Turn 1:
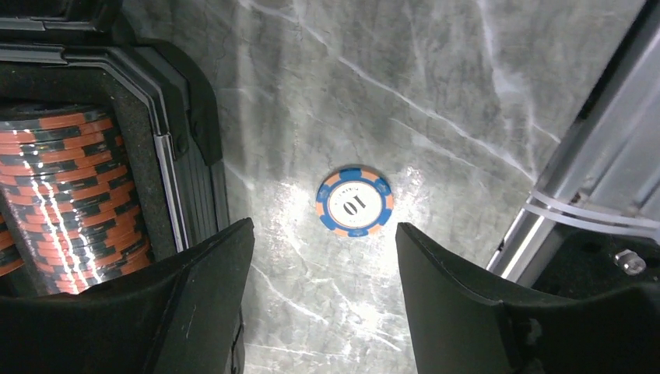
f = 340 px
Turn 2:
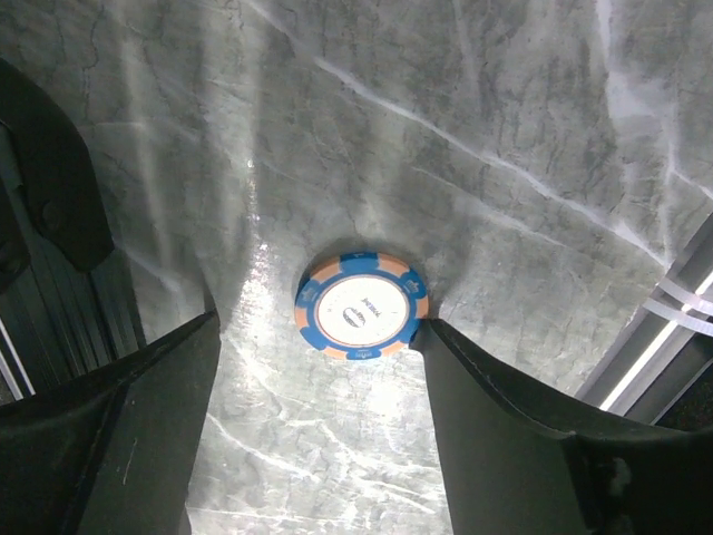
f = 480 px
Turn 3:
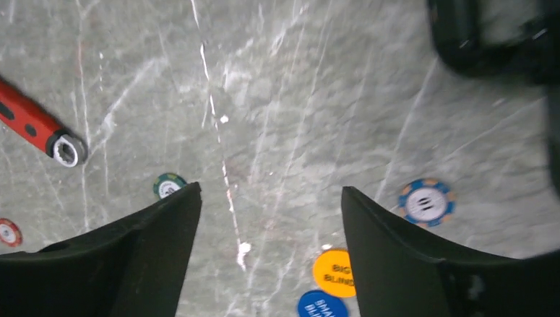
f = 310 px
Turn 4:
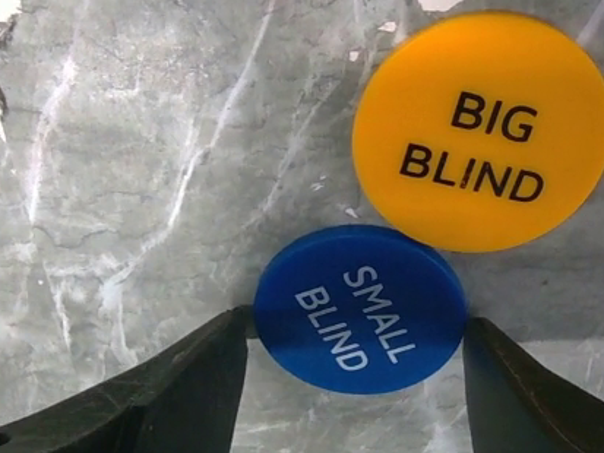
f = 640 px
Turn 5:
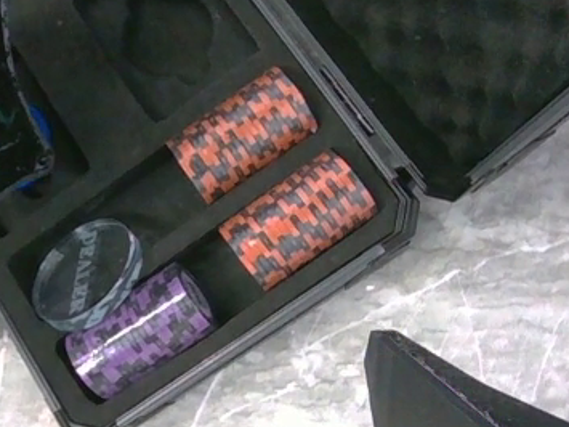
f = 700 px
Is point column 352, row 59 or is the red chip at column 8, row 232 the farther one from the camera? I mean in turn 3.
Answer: the red chip at column 8, row 232
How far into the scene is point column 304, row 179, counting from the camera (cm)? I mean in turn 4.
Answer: 13.0 centimeters
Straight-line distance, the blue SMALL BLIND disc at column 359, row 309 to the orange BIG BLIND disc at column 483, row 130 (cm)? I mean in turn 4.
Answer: 4.9 centimeters
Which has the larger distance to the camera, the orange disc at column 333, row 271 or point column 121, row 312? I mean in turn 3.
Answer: the orange disc at column 333, row 271
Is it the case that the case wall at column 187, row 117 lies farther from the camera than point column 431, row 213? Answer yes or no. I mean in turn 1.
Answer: no
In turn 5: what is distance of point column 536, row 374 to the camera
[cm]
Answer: 36.9 centimeters
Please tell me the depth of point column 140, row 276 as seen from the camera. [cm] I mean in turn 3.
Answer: 8.9 centimeters
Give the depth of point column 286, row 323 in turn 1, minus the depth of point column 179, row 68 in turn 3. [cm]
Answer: -4.1 centimeters
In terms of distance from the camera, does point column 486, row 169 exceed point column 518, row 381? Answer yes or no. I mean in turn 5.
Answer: no
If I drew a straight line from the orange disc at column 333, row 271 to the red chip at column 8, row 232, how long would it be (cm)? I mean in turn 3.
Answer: 40.7 centimeters
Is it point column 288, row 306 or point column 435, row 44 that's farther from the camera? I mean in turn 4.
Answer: point column 288, row 306
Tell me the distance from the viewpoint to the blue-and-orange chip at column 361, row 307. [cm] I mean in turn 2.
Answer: 14.3 centimeters
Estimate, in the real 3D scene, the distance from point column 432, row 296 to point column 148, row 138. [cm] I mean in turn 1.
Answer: 10.2 centimeters
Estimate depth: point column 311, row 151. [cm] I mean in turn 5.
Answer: 34.9 centimeters
